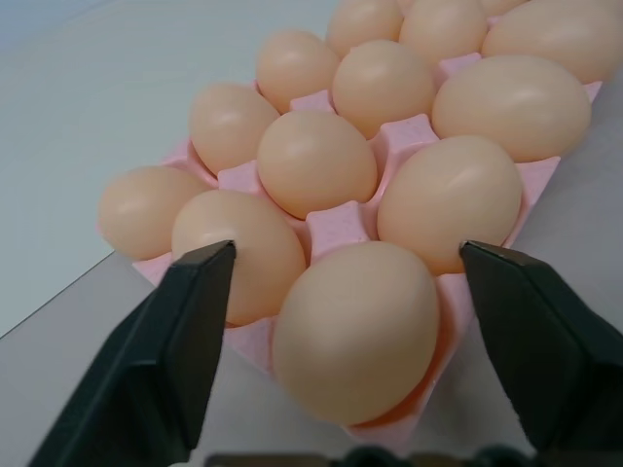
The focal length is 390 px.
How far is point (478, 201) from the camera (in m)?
0.10
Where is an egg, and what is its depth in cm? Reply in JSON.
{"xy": [355, 338], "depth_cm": 8.3}
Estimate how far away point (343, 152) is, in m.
0.13
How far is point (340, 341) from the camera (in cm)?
8.3
